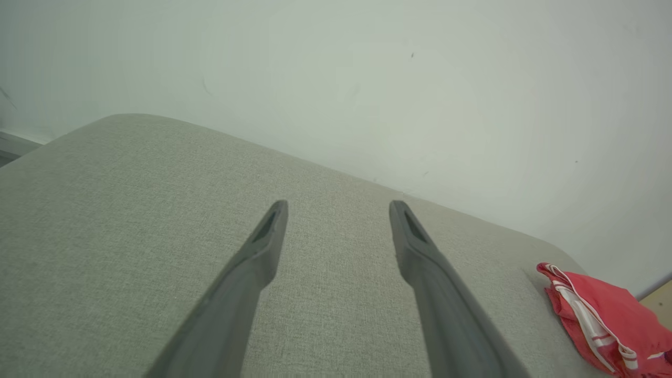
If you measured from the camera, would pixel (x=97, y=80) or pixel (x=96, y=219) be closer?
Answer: pixel (x=96, y=219)
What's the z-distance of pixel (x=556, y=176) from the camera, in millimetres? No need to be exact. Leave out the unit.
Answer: 690
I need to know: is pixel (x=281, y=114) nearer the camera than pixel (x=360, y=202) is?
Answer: nope
